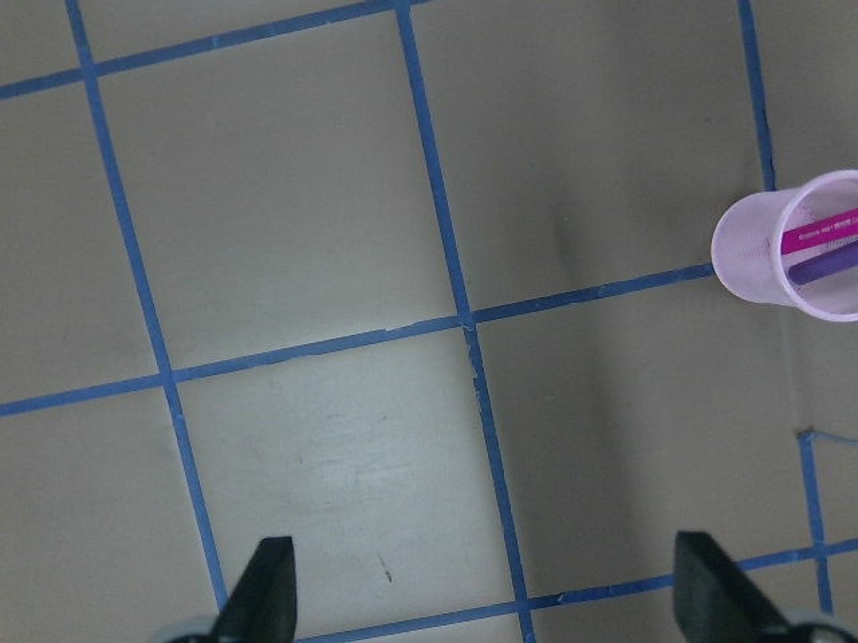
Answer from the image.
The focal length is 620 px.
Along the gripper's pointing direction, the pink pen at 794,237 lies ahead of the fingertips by 26.6 cm.
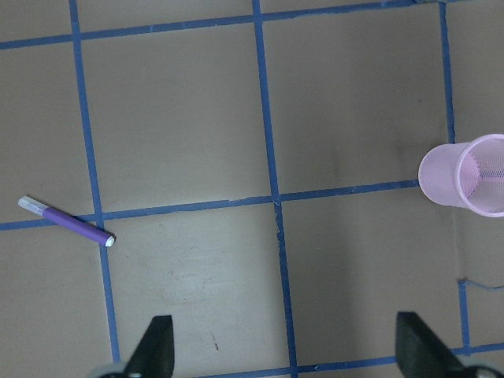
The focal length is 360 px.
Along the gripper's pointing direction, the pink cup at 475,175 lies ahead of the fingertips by 32.9 cm.
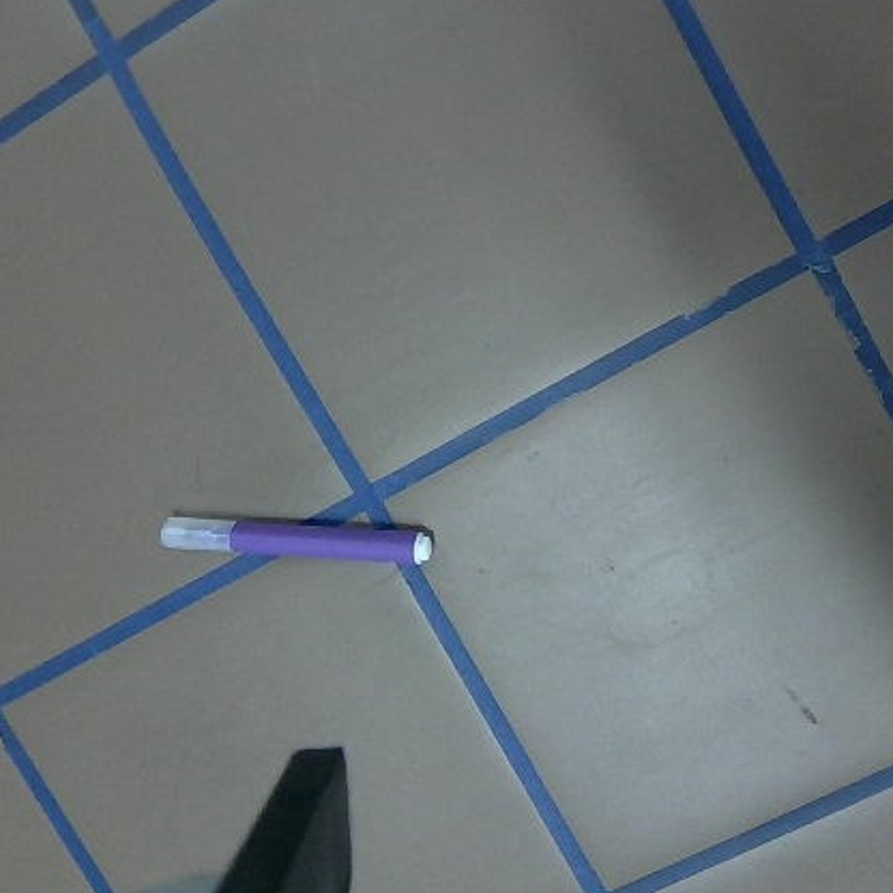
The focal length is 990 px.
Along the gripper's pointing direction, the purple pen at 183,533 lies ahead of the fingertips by 29.4 cm.
